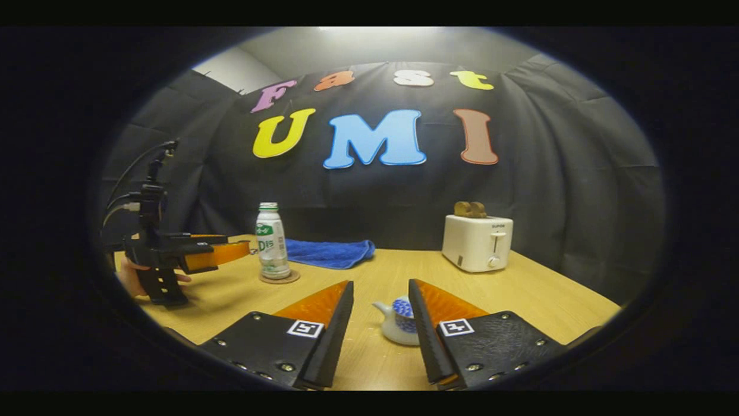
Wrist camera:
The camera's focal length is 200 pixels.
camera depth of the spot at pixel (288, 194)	81.6cm.
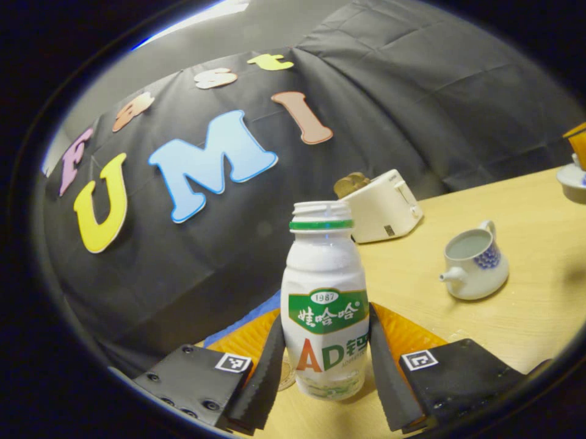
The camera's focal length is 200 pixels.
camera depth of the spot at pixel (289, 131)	59.9cm.
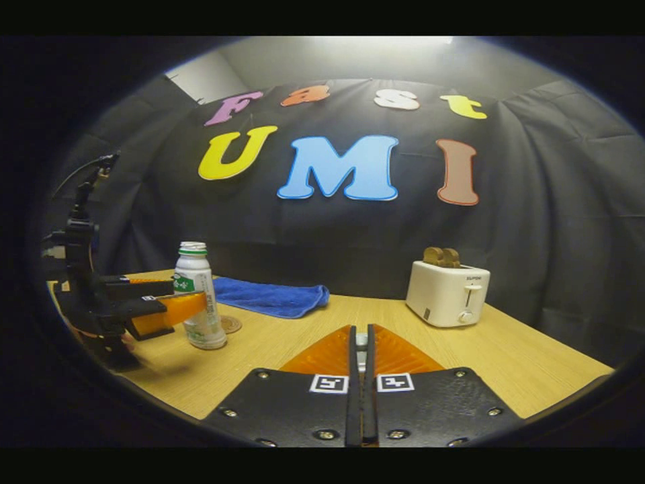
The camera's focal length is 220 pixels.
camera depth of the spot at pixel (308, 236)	72.3cm.
